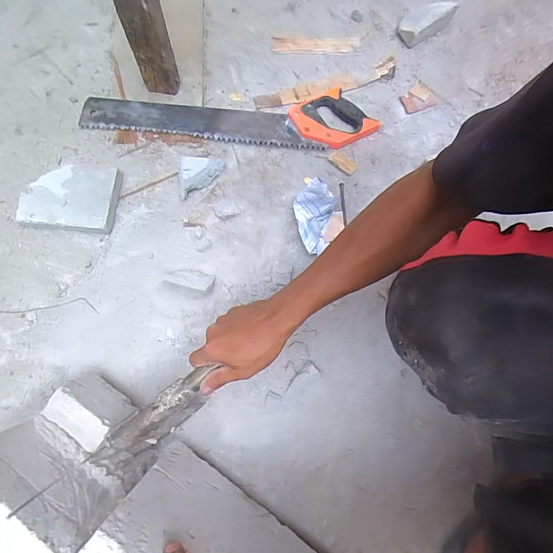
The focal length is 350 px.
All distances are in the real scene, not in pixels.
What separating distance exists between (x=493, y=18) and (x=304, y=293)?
0.828 m

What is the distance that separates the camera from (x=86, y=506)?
39.0cm

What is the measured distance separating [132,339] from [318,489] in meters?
0.374

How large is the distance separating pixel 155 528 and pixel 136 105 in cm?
68.6

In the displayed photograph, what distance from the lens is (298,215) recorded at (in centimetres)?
61.7

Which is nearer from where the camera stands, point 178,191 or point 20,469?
point 20,469

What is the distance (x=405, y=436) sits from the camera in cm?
53.9

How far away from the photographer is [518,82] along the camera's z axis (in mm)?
727

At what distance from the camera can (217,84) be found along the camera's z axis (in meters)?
0.707

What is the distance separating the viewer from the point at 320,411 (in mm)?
554

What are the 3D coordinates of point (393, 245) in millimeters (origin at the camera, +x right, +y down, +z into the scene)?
(123, -33, 368)

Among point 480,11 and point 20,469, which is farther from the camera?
point 480,11

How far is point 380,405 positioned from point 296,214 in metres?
0.347

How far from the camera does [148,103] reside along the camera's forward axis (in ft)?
2.223

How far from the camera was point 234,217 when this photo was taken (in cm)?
62.5

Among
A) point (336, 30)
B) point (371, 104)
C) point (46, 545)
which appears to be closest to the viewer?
point (46, 545)

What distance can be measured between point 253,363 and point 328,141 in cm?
45.4

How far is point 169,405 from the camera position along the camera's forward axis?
0.426 metres

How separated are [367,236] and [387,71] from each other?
51.6 centimetres

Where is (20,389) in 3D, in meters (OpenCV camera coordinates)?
(-0.405, 0.179, 0.551)

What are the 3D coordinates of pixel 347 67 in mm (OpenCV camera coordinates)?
(148, -437, 729)

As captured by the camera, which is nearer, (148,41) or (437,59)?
(148,41)

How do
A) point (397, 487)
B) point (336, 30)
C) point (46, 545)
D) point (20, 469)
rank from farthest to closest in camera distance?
point (336, 30), point (397, 487), point (20, 469), point (46, 545)
